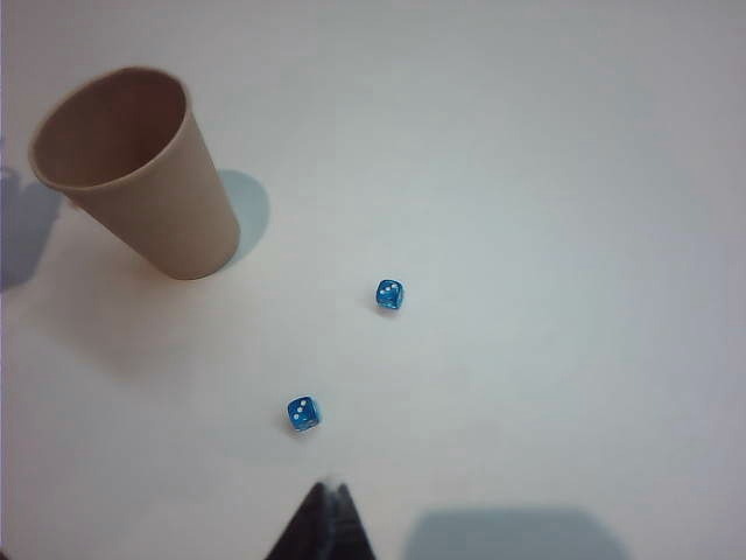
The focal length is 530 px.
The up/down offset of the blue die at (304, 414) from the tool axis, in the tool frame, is 0.100 meters down.
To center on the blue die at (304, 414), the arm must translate left.
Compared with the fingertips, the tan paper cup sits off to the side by 0.132 meters to the left.
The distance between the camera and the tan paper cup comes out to 0.281 meters.
